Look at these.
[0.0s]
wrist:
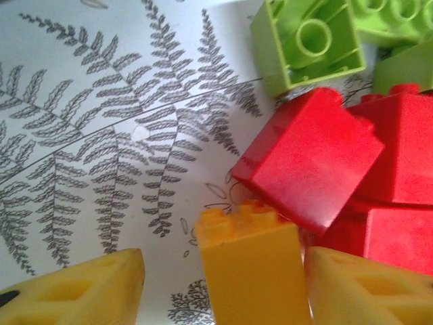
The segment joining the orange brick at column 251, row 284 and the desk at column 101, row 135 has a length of seventy-seven millimetres.
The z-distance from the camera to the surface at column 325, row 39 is ninety-five millimetres.
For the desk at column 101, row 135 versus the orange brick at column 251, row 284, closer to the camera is the orange brick.
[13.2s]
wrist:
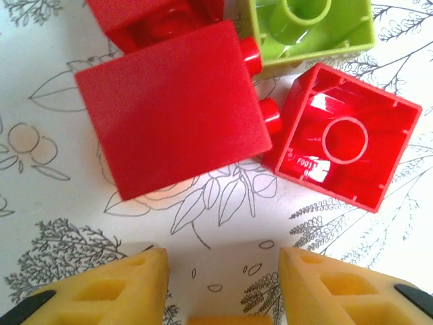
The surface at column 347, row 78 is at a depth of sixty-eight millimetres.
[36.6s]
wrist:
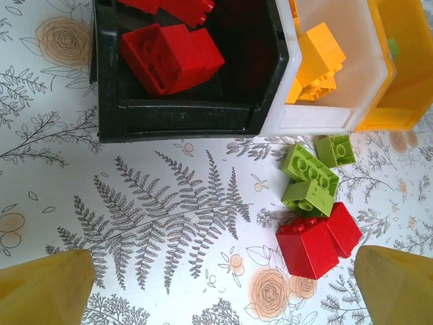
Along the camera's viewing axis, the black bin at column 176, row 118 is one hundred seventy-five millimetres out.
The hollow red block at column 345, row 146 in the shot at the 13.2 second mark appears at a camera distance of seventy-seven millimetres.
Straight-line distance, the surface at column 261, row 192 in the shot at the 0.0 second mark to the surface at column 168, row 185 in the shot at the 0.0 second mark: forty-one millimetres.
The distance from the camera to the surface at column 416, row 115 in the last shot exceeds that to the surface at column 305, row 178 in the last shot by sixty-five millimetres.
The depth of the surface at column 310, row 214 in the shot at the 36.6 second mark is two hundred forty-two millimetres.
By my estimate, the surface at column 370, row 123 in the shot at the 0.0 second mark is ninety millimetres from the camera.
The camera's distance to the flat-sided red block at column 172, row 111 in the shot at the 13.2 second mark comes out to sixty millimetres.
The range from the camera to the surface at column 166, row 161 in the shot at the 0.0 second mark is one hundred seven millimetres.
